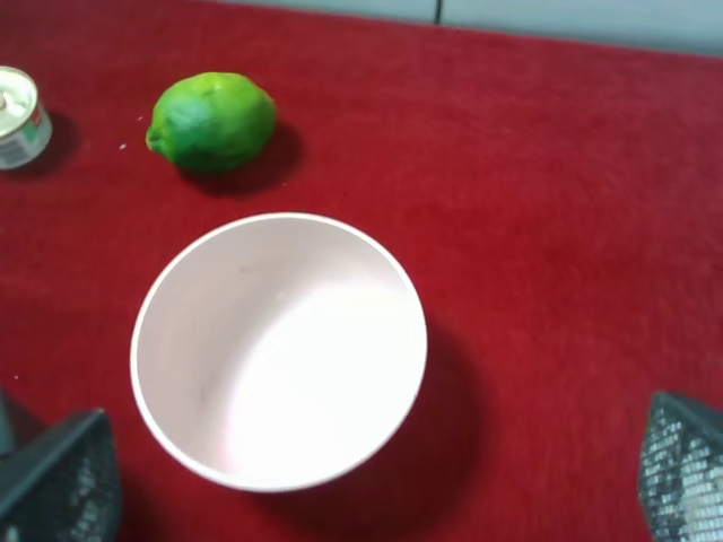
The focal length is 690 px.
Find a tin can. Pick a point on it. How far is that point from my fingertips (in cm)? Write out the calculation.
Where the fingertips would meet: pixel (378, 443), depth ≈ 12.0 cm
Tin can: pixel (20, 103), depth ≈ 45.7 cm
Forward = object depth - fingertip depth = 45.7 - 12.0 = 33.7 cm
Right of the fingertips ≈ -22.8 cm
Down from the fingertips ≈ -14.1 cm
Straight-line distance = sqrt(forward^2 + right^2 + down^2) = sqrt(33.7^2 + (-22.8)^2 + (-14.1)^2) = 43.1 cm
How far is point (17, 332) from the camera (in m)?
0.42
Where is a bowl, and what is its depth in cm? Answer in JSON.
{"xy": [180, 294], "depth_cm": 37.9}
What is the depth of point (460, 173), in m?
0.48
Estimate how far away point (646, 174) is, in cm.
48.0
